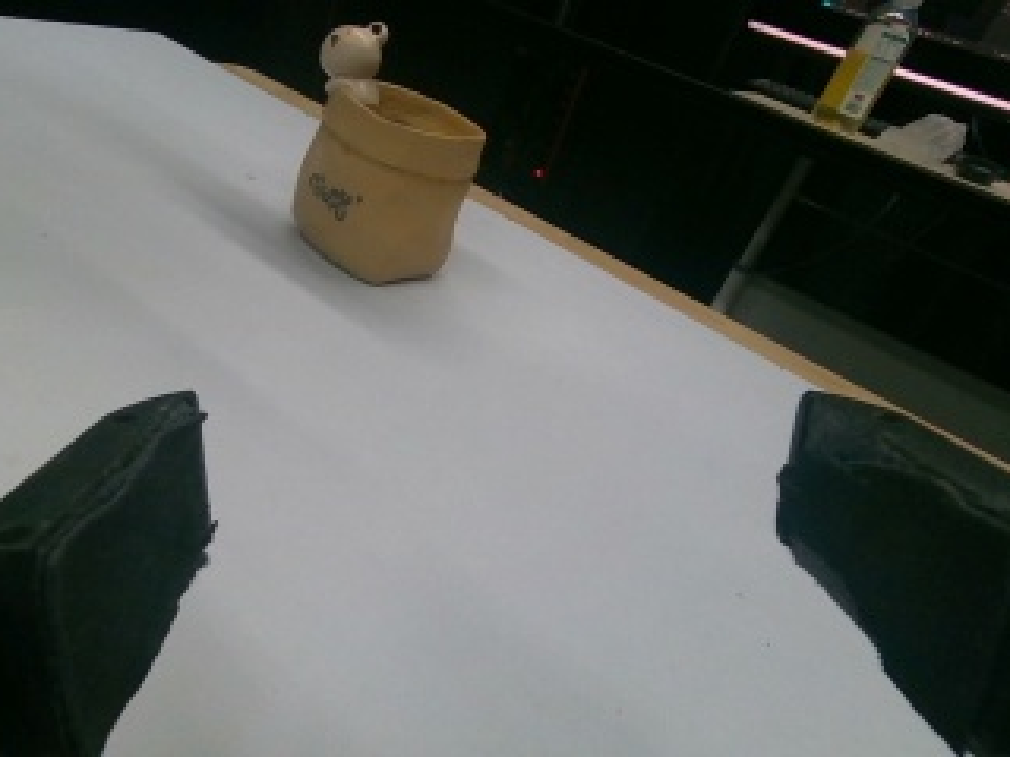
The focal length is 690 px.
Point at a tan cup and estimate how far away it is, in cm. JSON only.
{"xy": [389, 165], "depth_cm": 30.0}
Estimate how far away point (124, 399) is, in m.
0.217
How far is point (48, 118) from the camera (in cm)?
39.0
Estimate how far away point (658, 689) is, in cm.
18.3
